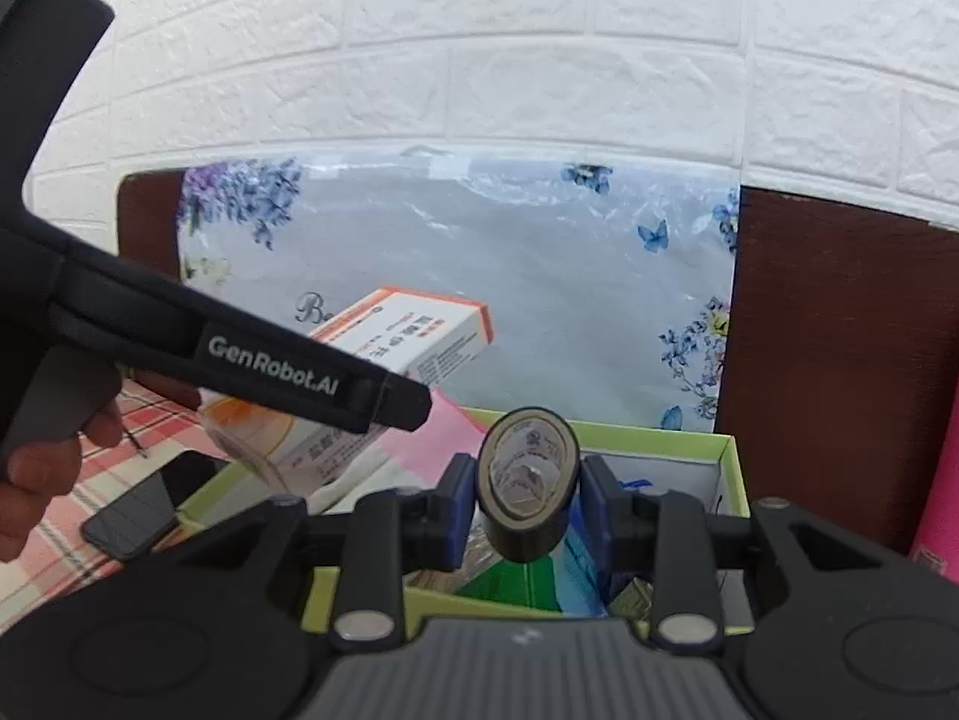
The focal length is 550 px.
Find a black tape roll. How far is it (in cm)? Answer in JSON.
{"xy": [529, 456], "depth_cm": 13.9}
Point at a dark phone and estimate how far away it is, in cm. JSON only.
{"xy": [142, 517], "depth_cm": 32.2}
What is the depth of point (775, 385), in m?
0.316
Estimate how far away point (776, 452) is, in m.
0.325
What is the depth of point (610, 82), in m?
0.325
